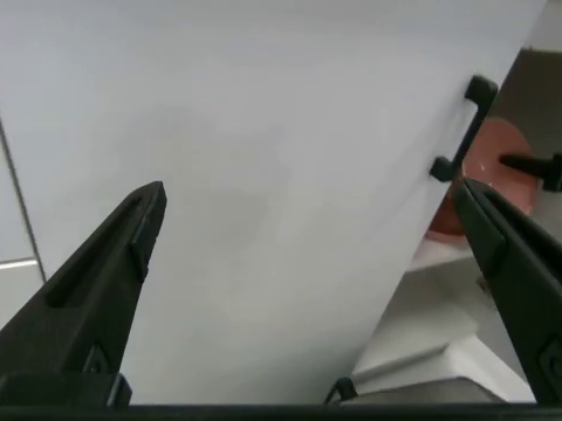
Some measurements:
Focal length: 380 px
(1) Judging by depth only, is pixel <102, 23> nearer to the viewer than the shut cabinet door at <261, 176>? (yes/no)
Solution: yes
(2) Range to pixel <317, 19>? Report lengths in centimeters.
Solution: Relative to the camera, pixel <317, 19> sits at a depth of 22.4 cm.
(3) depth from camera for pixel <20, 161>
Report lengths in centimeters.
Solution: Relative to the camera, pixel <20, 161> sits at a depth of 21.0 cm.
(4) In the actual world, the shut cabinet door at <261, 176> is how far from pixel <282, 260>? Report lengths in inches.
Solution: The direct distance between the shut cabinet door at <261, 176> and pixel <282, 260> works out to 3.9 in.
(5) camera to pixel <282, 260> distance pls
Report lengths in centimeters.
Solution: Relative to the camera, pixel <282, 260> sits at a depth of 34.7 cm.
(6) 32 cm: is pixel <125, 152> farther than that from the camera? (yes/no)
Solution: no
